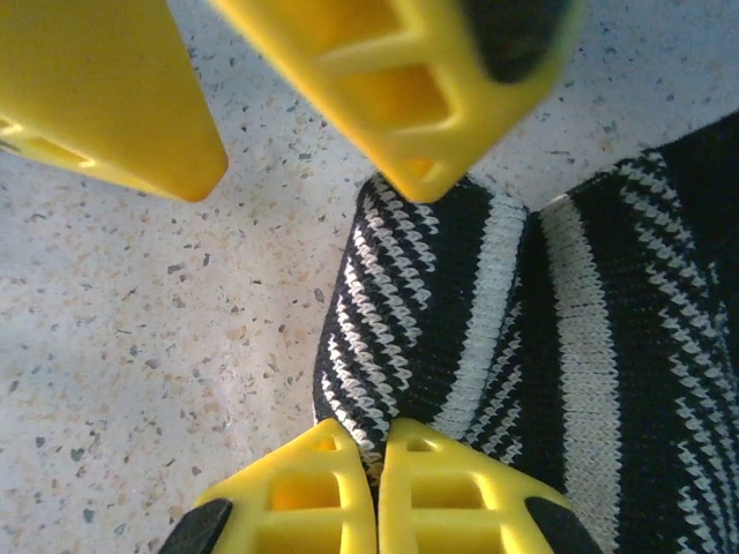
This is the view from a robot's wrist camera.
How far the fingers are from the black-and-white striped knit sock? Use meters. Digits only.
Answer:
0.049
